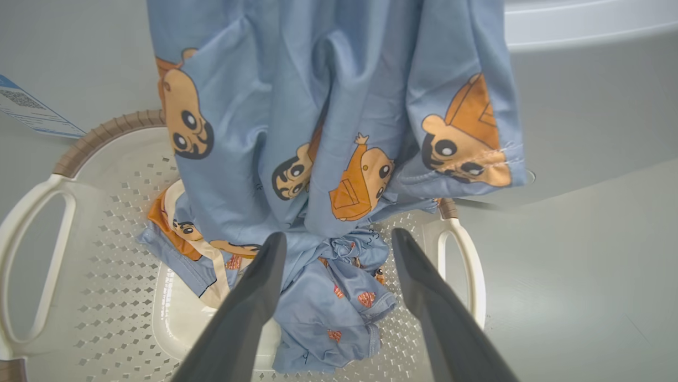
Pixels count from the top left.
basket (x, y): (107, 260)
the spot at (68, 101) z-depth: 20 centimeters
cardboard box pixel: Not in frame
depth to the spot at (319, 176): 12 centimeters
